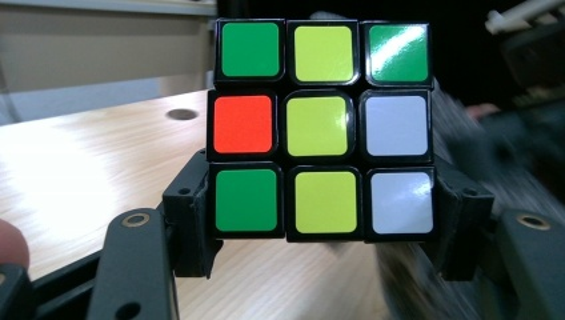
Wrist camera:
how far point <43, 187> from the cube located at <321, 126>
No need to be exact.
Around 0.32 metres, point to point.
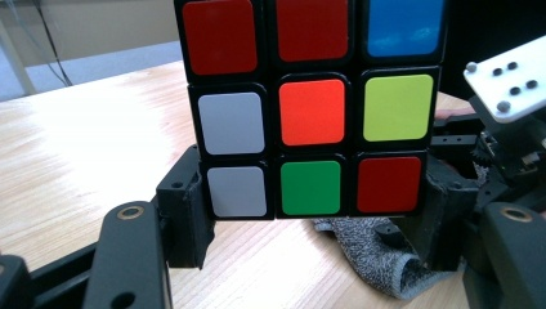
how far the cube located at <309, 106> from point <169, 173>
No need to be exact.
Around 0.05 metres, point to point.
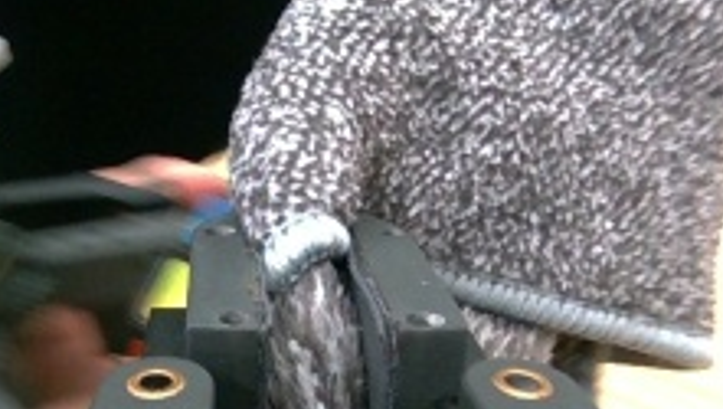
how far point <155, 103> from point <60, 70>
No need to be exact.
Around 0.17 metres, point to point.
